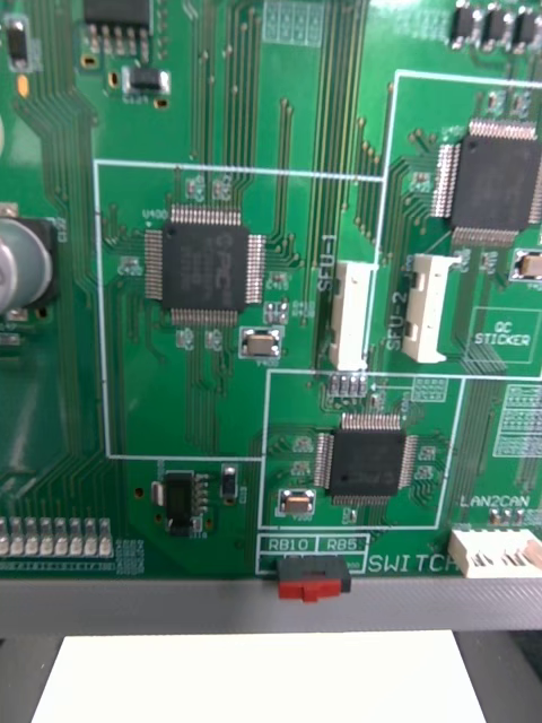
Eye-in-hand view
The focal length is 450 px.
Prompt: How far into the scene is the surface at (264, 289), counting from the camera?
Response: around 2.1 inches

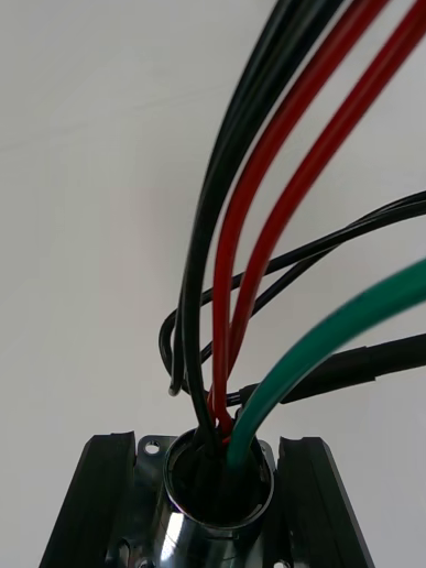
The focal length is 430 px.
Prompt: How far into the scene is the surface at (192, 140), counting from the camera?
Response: around 11.5 inches

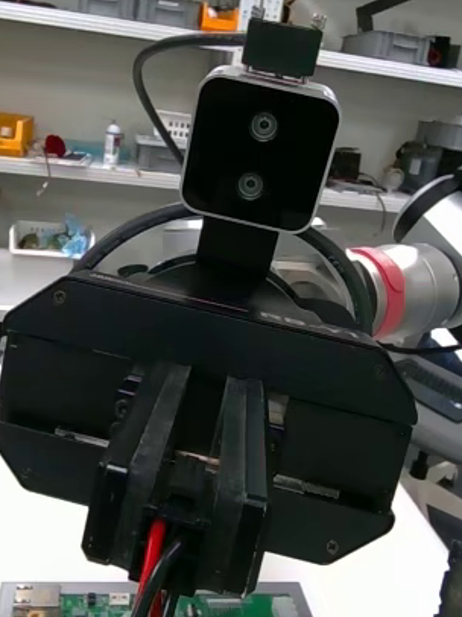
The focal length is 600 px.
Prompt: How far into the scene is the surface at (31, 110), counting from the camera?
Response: around 98.6 inches

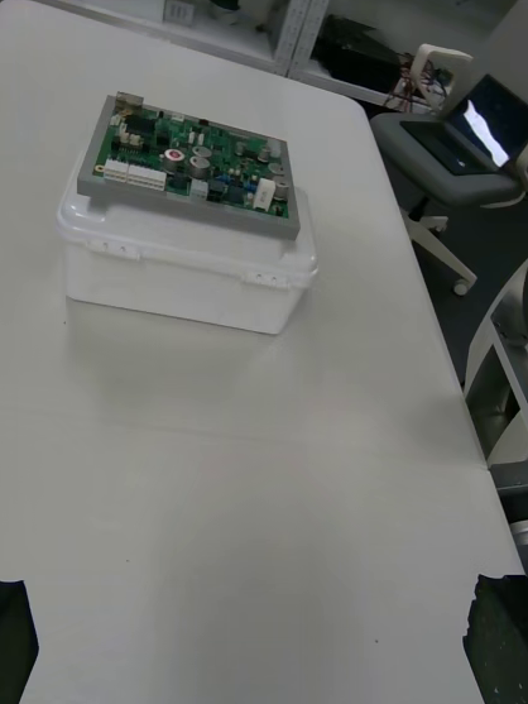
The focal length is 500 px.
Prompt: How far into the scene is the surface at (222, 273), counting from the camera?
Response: around 18.8 inches

